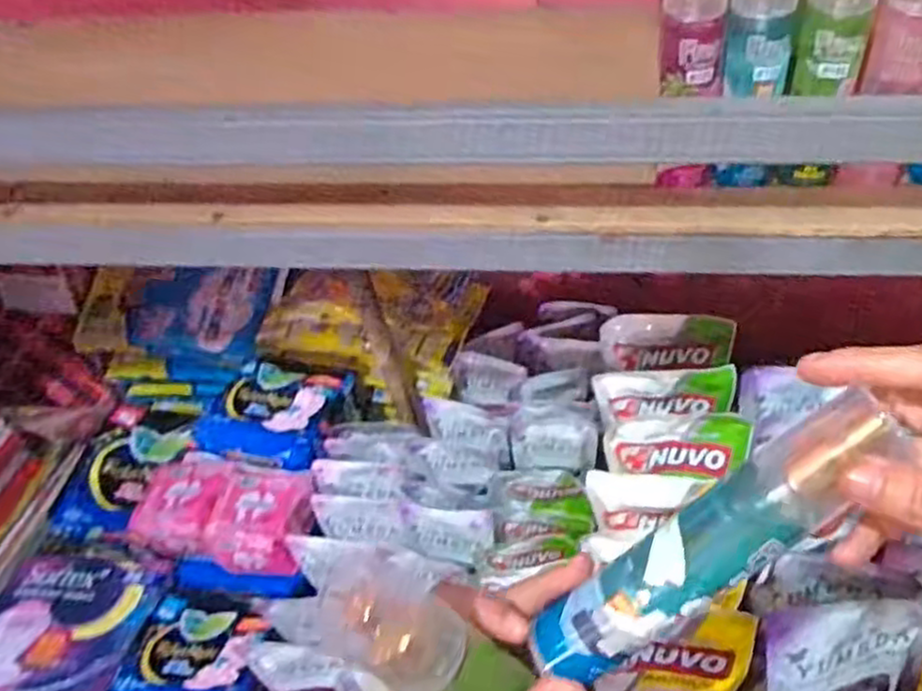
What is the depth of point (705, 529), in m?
0.272
